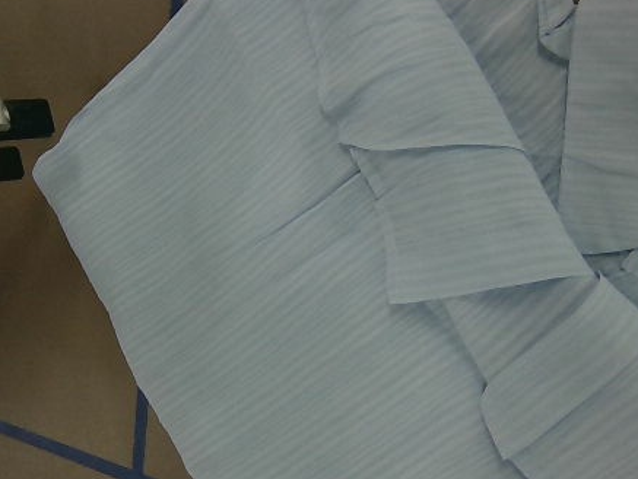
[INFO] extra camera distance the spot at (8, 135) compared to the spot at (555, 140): 0.08 metres
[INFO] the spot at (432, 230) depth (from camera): 0.34 metres
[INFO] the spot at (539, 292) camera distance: 0.32 metres
